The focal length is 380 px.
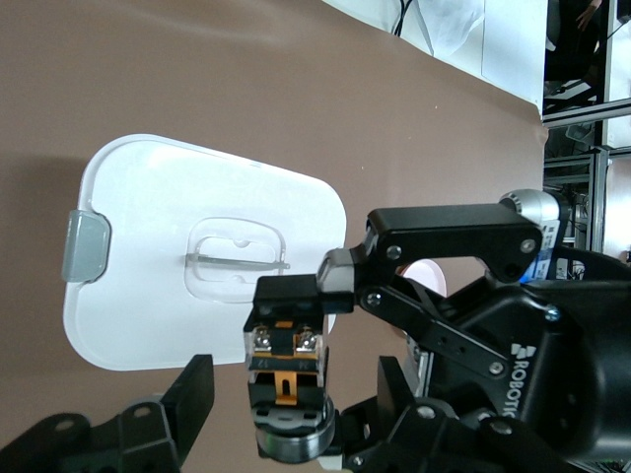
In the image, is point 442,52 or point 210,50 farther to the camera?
point 442,52

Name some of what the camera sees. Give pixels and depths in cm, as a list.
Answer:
- switch (289, 366): 14.6 cm

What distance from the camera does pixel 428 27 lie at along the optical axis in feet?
2.89

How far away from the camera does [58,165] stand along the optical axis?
45.7 cm

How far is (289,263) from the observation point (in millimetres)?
483

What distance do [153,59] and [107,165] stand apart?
0.24m

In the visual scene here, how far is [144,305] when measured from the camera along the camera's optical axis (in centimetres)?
37.9

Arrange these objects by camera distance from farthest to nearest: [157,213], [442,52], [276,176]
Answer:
[442,52] > [276,176] > [157,213]

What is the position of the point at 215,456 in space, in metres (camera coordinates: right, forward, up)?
(-0.163, 0.598, -0.341)

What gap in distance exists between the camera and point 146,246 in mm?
377

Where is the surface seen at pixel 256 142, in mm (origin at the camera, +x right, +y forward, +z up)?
(-100, 619, 159)

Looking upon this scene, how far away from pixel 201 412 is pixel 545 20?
1.59 metres

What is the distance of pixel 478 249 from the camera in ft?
0.51

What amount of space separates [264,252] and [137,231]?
5.71 inches

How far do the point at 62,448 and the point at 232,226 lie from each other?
345mm

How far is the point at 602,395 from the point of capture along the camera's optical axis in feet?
0.49

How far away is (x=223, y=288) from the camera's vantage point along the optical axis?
430 millimetres

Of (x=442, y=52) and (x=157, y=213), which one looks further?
(x=442, y=52)
